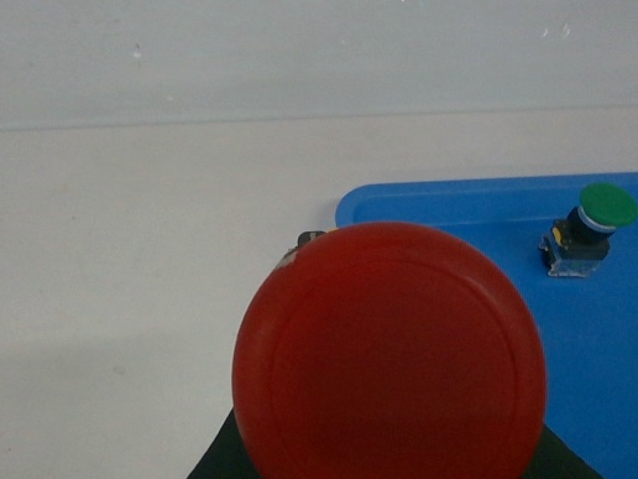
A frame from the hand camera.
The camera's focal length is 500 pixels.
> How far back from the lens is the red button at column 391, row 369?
Its depth is about 6.3 cm.
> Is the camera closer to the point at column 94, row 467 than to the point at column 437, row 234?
no
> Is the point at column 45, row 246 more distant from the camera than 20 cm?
yes
